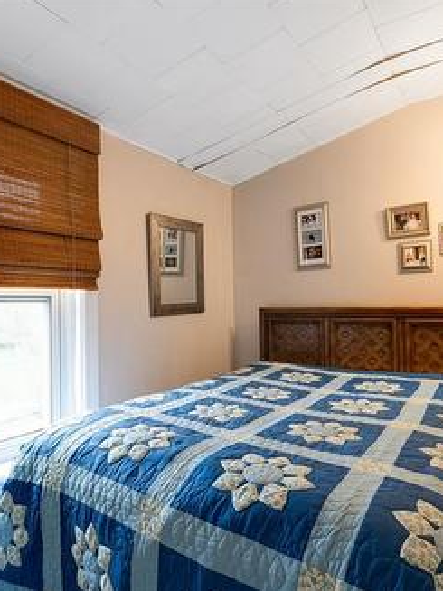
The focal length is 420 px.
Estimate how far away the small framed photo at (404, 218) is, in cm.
278.5
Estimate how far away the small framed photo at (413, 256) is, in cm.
276.4
